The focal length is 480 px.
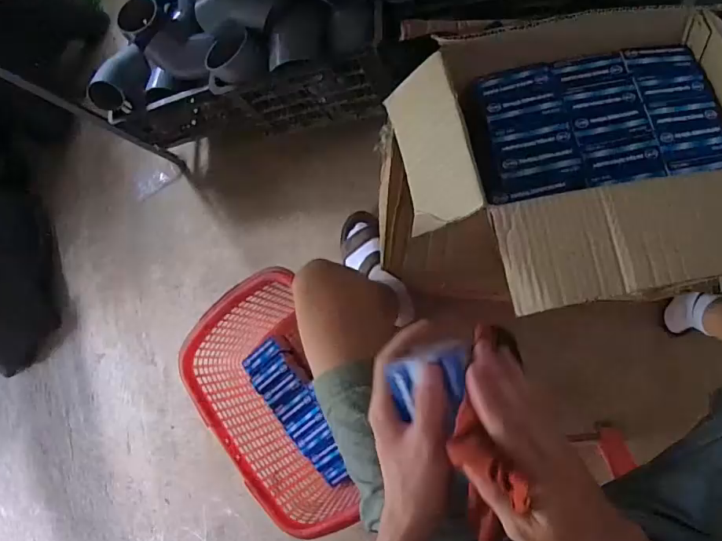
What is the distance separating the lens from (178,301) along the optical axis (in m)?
1.162

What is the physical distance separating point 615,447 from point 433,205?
543 millimetres

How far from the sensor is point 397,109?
59.2 centimetres

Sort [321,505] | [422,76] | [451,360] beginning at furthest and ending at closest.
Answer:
[321,505] → [422,76] → [451,360]

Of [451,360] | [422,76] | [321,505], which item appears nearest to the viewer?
[451,360]

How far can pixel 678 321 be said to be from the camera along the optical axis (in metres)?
0.773

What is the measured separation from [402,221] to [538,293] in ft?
0.976

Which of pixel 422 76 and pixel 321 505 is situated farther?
pixel 321 505

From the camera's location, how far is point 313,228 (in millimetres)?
1121

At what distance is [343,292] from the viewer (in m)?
0.528

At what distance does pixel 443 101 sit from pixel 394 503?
41.0 centimetres

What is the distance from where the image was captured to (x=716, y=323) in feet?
2.066

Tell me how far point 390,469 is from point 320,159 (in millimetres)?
925

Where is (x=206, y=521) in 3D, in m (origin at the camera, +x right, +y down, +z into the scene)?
(-0.416, 0.620, 1.065)

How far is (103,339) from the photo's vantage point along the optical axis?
4.074 ft

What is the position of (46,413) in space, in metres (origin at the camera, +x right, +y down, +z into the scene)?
(-1.092, 0.446, 1.332)

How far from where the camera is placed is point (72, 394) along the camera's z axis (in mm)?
1277

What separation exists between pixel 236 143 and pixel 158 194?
0.863 feet

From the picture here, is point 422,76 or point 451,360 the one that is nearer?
point 451,360

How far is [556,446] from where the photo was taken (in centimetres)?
27.9

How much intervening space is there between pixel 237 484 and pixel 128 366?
443 mm

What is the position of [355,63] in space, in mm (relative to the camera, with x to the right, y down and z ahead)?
(-19, -362, 792)
